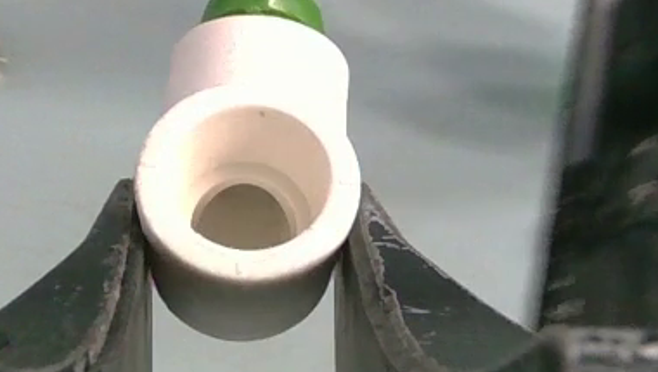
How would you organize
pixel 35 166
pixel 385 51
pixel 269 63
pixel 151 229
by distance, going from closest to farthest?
1. pixel 151 229
2. pixel 269 63
3. pixel 35 166
4. pixel 385 51

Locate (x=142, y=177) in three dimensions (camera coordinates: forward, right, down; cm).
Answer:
(11.8, -3.0, -0.2)

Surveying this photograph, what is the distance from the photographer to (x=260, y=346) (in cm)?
51.1

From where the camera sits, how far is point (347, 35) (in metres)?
0.63

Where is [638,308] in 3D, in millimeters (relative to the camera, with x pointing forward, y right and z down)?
(529, 207, 81)

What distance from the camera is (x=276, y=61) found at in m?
0.14

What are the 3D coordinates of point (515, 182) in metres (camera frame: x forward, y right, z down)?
(0.572, 0.138, -0.004)

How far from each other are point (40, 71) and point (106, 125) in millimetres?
82

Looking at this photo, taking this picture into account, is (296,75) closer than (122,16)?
Yes

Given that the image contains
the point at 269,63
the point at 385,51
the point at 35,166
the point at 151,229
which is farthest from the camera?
the point at 385,51

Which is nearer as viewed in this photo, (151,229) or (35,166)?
(151,229)

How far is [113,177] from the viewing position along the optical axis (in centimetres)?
56.1

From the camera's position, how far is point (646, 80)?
52.5cm

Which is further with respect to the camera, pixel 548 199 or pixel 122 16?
pixel 122 16

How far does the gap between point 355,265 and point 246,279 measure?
16 mm

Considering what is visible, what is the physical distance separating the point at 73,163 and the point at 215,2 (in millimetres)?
445

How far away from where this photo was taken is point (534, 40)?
0.63 m

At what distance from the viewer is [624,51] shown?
0.55 metres

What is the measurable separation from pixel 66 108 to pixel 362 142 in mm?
240

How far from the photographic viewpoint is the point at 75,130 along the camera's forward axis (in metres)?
0.58

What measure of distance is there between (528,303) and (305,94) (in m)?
0.43

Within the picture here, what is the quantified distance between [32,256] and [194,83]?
17.40 inches

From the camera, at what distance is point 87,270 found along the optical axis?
0.10 metres
